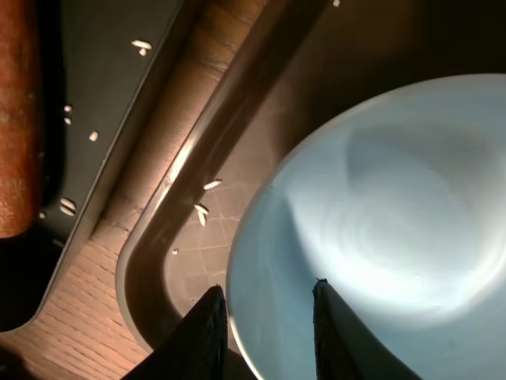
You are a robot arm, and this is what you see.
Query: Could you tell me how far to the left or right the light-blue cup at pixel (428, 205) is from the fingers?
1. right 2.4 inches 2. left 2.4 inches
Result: 1
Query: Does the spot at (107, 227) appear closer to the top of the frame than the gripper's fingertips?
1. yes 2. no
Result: 1
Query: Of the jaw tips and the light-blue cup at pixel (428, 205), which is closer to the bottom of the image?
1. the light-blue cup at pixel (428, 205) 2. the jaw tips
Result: 2
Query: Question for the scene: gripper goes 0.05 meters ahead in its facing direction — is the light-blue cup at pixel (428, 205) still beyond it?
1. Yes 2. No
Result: 2
